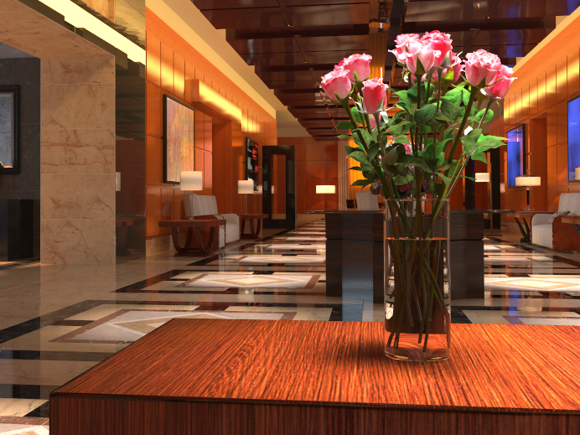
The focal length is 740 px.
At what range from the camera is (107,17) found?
31.4ft

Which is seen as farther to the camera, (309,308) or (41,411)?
(309,308)

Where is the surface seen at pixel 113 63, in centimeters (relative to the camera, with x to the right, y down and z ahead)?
(-232, -203, 960)

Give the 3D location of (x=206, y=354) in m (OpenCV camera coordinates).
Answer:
(-0.16, 0.26, 1.40)

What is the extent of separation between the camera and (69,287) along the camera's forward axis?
7122 mm

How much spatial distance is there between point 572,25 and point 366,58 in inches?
523

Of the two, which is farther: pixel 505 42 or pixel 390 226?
pixel 505 42

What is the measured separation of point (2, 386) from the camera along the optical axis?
3283 millimetres

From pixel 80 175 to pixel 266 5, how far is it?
329 centimetres

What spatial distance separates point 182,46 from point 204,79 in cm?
174

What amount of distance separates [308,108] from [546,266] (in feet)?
37.0

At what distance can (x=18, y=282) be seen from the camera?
7557 millimetres

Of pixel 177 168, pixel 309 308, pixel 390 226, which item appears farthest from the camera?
pixel 177 168

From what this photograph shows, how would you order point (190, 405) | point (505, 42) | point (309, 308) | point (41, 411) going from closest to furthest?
point (190, 405), point (41, 411), point (309, 308), point (505, 42)

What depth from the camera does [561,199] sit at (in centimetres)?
1303

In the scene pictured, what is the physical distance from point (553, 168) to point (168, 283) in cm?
979

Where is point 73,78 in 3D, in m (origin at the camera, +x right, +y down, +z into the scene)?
(-2.87, -1.84, 9.67)

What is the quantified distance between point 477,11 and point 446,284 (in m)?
9.07

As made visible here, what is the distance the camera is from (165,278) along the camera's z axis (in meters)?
7.89

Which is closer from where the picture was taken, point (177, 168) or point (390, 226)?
point (390, 226)

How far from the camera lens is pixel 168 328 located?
1.67 metres

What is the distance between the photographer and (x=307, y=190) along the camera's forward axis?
33.8m

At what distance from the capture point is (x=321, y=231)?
784 inches
